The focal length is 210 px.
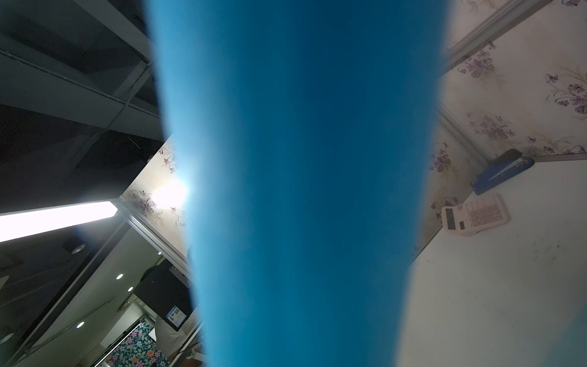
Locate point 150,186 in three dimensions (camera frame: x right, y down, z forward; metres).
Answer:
(-0.548, 0.016, 0.778)

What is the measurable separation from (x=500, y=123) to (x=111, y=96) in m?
3.028

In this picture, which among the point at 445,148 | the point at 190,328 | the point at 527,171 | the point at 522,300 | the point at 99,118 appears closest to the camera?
the point at 522,300

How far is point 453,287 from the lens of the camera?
0.533 m

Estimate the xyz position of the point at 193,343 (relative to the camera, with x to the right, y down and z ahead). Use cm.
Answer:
(-41.3, 60.4, 82.7)

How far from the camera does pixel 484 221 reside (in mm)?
573

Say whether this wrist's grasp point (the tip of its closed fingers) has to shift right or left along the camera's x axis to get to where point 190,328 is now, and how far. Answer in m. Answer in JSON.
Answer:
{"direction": "left", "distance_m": 0.432}

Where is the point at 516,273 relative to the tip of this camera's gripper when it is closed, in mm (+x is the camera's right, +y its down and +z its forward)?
(476, 134, 348)

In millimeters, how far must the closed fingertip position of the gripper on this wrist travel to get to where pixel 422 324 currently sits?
621

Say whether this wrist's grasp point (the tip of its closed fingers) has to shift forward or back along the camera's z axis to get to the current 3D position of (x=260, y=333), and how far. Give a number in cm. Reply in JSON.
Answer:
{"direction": "back", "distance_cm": 2.3}

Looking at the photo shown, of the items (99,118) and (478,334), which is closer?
(478,334)

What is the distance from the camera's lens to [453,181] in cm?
79.1

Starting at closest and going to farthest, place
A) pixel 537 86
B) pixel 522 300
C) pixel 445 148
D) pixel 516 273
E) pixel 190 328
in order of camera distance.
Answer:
pixel 522 300 → pixel 516 273 → pixel 537 86 → pixel 445 148 → pixel 190 328

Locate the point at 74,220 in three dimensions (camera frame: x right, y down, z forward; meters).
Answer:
(-0.606, 0.097, 0.562)

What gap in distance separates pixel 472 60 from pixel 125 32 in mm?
2502

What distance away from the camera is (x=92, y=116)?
206.9 cm

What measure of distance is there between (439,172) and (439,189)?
5.8 centimetres

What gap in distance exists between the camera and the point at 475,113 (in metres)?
0.674

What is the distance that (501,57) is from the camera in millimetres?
510

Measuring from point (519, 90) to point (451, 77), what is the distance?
170mm

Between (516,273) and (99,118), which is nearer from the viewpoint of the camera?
(516,273)

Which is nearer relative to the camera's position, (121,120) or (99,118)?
(99,118)

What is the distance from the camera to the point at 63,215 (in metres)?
0.545

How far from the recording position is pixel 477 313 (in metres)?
0.450

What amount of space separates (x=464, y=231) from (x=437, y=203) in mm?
215

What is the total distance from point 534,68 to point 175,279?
1292mm

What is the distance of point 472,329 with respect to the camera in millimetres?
438
